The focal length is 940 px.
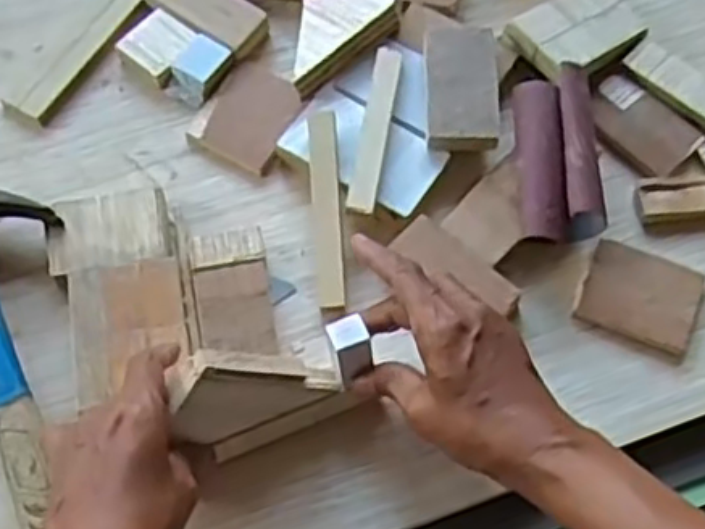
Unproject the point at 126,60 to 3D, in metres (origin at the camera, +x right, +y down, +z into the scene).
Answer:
(-0.143, -0.130, 0.595)

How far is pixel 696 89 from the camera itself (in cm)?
58.2

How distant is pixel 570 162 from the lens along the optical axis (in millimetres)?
523

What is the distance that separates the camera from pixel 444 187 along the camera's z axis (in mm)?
565

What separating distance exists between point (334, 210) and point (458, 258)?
0.076m

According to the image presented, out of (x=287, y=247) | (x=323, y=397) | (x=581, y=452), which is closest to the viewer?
(x=581, y=452)

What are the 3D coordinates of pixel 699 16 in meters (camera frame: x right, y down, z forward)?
(0.225, -0.161, 0.615)

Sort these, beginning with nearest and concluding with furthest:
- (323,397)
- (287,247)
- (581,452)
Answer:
(581,452) < (323,397) < (287,247)

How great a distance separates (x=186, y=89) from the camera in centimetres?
58.6

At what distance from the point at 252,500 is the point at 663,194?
29.2 centimetres

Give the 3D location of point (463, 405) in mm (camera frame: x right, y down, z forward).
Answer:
(50, 64, 431)

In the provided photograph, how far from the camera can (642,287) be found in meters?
0.531

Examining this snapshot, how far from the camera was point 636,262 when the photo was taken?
0.539m

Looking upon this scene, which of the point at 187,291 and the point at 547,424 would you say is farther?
the point at 187,291

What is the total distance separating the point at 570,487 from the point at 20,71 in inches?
16.50

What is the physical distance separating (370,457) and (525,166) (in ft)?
0.603

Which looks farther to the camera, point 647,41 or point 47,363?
point 647,41

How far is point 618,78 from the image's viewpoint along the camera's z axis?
589mm

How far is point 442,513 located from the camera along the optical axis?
0.498 meters

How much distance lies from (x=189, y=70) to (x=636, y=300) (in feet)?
0.980

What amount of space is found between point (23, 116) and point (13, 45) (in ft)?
0.185

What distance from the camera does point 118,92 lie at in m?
0.595

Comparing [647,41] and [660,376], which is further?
[647,41]
